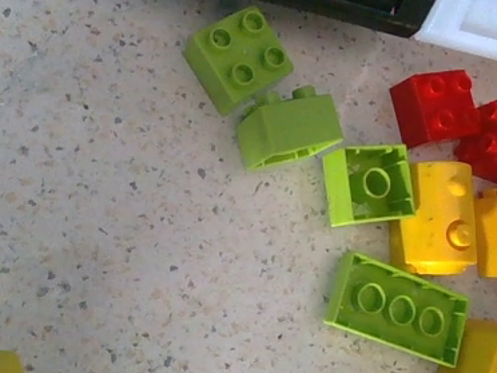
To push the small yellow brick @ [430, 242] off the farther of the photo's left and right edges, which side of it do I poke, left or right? Right
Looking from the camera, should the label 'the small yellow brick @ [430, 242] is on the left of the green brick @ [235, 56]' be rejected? Yes
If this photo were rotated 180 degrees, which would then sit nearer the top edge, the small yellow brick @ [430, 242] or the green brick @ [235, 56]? The small yellow brick
